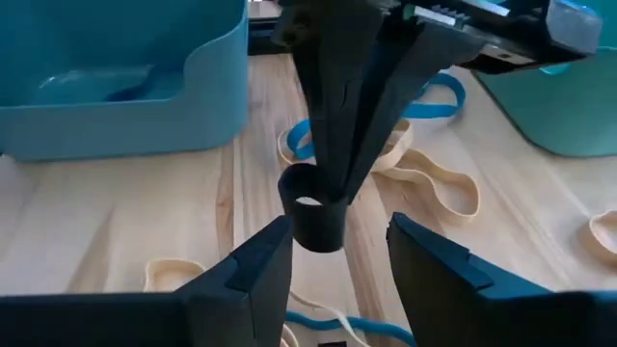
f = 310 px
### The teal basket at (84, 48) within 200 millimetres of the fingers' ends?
No

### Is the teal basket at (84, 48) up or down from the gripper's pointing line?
Up

